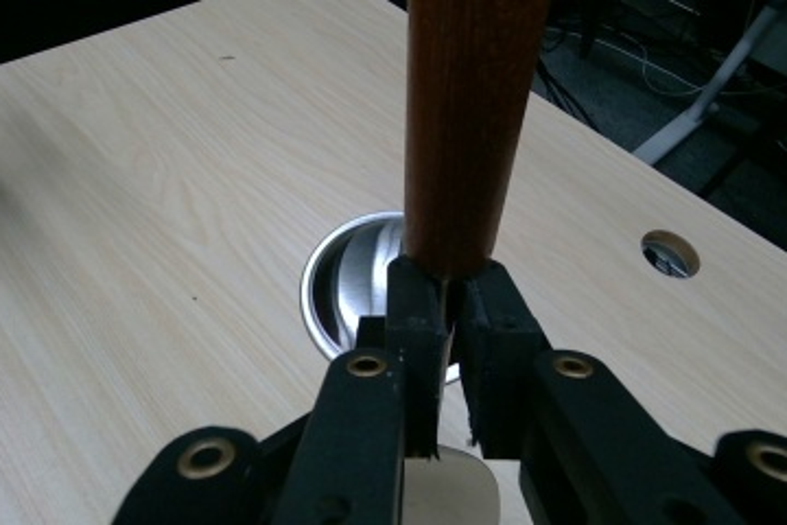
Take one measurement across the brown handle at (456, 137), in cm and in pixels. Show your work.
Real size: about 1.8 cm
Endpoints: (408, 136), (517, 139)
Size in pixels = sqrt((517 - 408)^2 + (139 - 136)^2) = 109 px
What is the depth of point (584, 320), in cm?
34.8
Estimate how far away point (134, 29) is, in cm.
49.8
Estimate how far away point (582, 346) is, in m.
0.336
